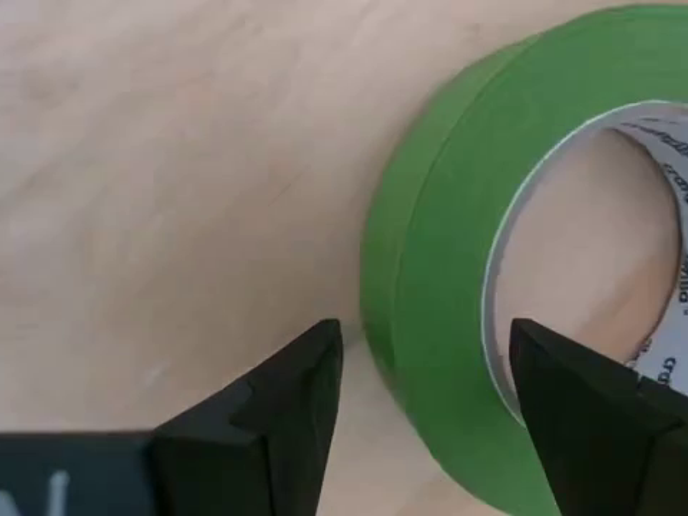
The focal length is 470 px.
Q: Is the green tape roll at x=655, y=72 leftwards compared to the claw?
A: no
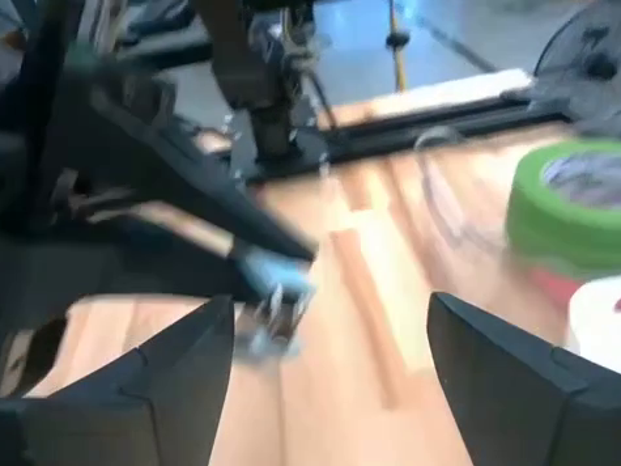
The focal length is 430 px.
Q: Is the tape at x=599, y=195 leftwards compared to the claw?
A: no
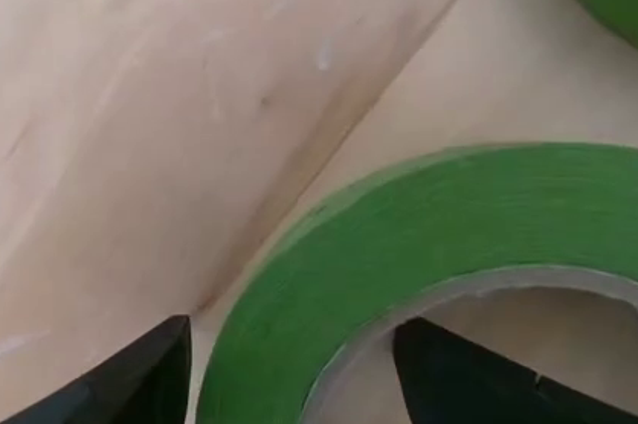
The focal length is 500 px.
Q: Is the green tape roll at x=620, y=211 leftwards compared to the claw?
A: no
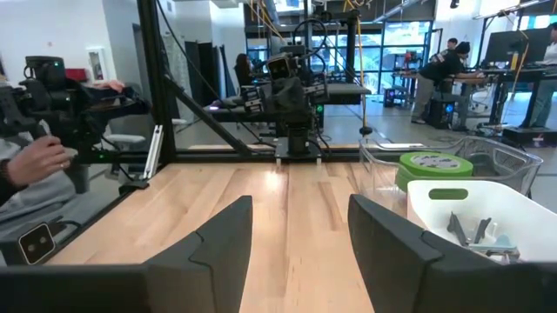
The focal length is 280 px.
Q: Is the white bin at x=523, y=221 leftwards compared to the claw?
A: no
